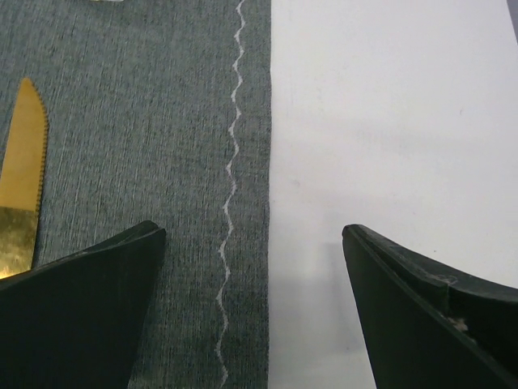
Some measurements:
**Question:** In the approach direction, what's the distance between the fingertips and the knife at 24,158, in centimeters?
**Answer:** I'd say 2.3 centimeters.

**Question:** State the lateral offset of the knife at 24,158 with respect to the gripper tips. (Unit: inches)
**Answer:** It comes to 4.1 inches to the left.

